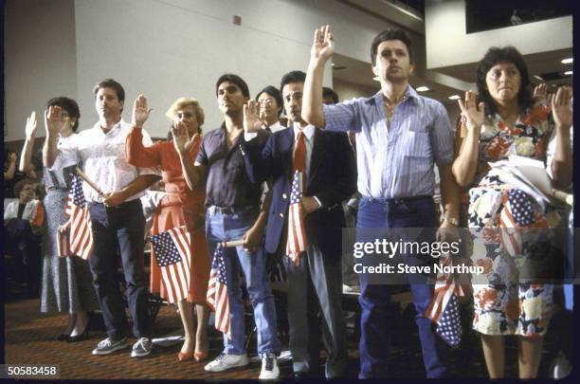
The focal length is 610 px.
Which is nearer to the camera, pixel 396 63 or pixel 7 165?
pixel 396 63

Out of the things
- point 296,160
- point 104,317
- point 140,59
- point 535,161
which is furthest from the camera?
point 140,59

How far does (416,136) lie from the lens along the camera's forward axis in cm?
242

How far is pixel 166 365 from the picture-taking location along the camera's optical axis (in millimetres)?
3314

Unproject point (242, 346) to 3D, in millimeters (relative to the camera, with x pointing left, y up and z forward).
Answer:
(251, -811, 3221)

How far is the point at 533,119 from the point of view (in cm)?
229

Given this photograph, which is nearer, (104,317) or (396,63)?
(396,63)

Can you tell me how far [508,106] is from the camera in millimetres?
2328

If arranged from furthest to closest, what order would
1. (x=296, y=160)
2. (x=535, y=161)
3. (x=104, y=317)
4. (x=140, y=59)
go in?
(x=140, y=59), (x=104, y=317), (x=296, y=160), (x=535, y=161)

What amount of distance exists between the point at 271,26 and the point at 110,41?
121 cm

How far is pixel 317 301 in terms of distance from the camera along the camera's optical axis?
2.86 metres

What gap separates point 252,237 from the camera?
3.02 metres

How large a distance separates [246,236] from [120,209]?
1007mm

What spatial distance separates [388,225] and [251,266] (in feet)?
3.02

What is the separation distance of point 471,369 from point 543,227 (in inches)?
40.7

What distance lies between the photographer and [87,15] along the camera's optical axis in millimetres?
4391

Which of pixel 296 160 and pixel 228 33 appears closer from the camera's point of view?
pixel 296 160

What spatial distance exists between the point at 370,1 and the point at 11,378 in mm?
2915

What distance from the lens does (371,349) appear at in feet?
7.99

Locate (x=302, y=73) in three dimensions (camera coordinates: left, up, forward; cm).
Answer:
(-6, 56, 292)

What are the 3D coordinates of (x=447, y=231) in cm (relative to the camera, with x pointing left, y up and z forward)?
(-61, -15, 238)

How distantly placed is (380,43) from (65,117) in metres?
2.30

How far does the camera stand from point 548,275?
2.20 meters
